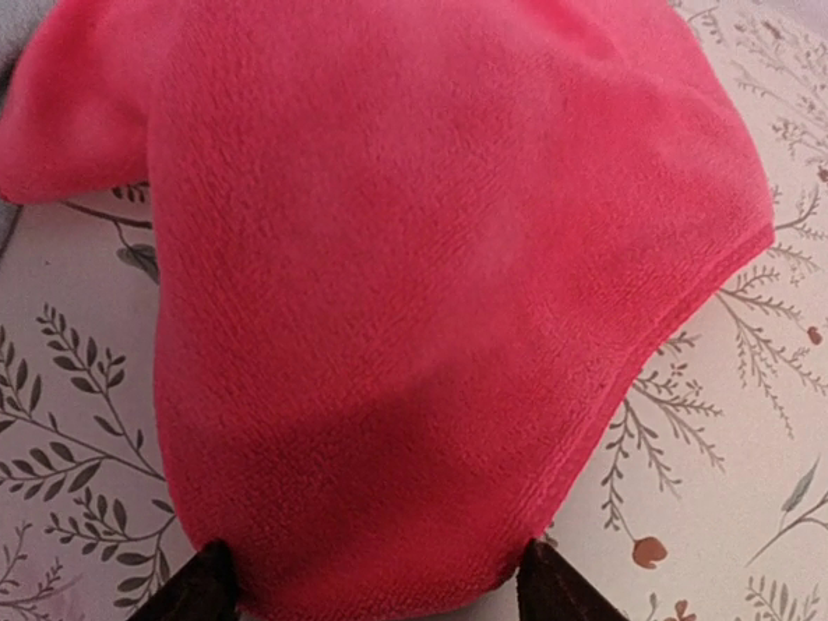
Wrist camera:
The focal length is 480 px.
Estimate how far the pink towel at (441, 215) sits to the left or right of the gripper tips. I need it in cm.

1.2 cm right.

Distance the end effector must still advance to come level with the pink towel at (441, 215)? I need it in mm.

29 mm.

